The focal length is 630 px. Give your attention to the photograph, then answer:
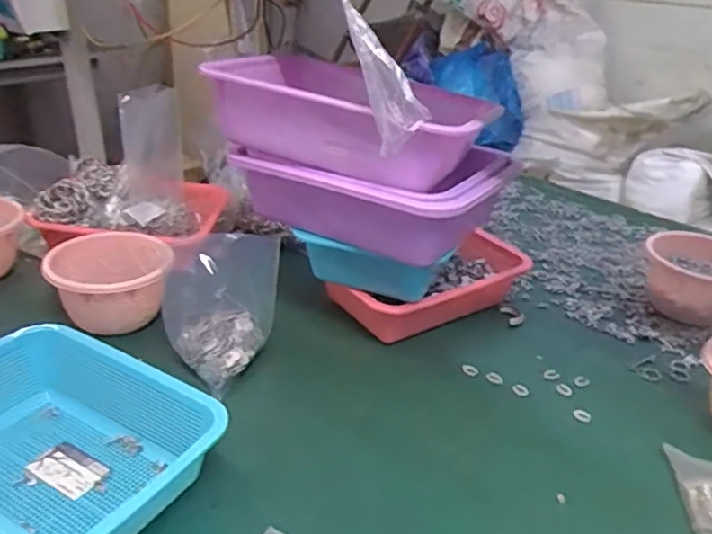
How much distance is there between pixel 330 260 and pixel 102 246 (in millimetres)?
290

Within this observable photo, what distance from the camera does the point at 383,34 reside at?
6.858 feet

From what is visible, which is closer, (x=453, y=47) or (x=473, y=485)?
(x=473, y=485)

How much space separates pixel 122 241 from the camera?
79.3cm

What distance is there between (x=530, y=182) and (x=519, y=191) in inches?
2.73

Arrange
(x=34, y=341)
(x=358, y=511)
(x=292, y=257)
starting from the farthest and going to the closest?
(x=292, y=257) > (x=34, y=341) > (x=358, y=511)

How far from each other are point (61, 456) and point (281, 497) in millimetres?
207

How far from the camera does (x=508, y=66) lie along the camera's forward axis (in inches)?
77.48

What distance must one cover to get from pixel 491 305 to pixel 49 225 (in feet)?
1.984

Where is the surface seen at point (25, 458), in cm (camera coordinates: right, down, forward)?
(-30.2, 17.5, 56.4)

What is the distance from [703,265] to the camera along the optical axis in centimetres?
88.2

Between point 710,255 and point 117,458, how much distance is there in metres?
0.827

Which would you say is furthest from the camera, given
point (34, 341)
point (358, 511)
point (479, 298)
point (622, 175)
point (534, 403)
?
point (622, 175)

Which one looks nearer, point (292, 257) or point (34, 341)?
point (34, 341)

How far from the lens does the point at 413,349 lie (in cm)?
79.3

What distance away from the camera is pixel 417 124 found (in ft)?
1.879

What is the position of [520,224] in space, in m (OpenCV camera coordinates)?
(0.290, -0.075, 1.111)

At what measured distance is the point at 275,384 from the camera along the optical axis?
2.350 ft

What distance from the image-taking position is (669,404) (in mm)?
716

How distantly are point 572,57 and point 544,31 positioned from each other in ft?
0.565

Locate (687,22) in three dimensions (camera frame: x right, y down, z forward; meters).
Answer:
(0.917, -0.678, 1.761)

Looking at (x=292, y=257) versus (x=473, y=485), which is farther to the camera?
(x=292, y=257)

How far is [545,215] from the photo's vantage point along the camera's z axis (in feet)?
3.754
